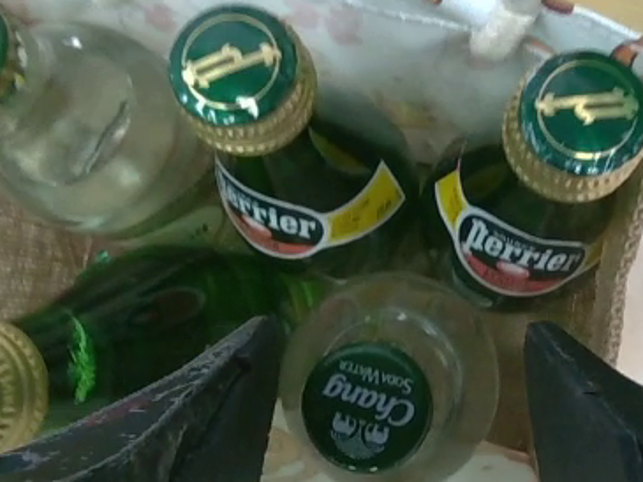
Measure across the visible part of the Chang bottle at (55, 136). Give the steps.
Physical span ≈ 5.8 cm
Edges: (36, 215), (83, 26)
Span in pixels = √((83 − 36)² + (215 − 26)²) = 195 px
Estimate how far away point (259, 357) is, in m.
0.131
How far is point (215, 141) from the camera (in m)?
0.138
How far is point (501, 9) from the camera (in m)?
0.172
